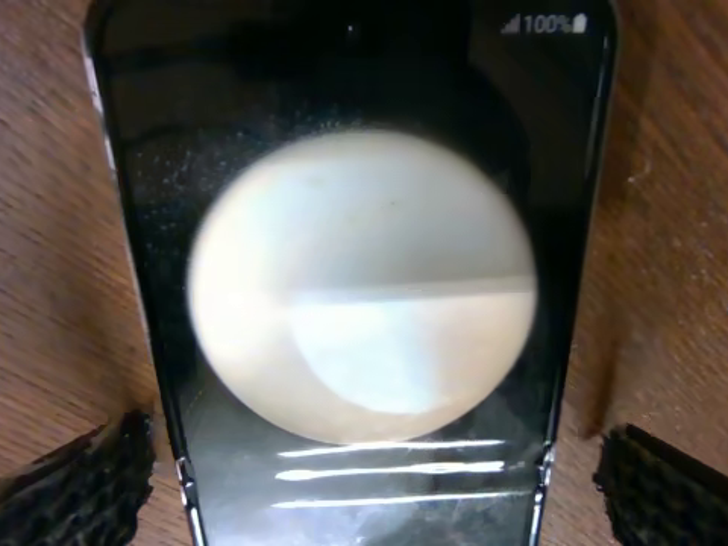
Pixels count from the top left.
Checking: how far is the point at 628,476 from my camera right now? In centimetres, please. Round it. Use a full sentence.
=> The depth of the point at 628,476 is 9 cm.
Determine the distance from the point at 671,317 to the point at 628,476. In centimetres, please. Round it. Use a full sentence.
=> The point at 628,476 lies at a distance from the point at 671,317 of about 3 cm.
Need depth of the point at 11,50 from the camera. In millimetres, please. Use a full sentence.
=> The distance from the camera to the point at 11,50 is 72 mm.
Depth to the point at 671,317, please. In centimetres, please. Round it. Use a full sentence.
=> The point at 671,317 is at a depth of 9 cm.
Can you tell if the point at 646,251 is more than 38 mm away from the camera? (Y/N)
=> Y
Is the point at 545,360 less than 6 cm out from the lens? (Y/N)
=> N
